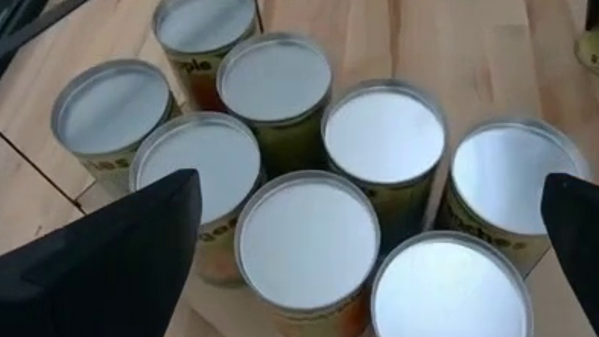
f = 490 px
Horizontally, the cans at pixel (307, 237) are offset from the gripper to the left.
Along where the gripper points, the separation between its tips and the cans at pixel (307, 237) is 3.7in.
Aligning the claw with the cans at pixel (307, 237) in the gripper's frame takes 1.0in to the left and 2.9in down.
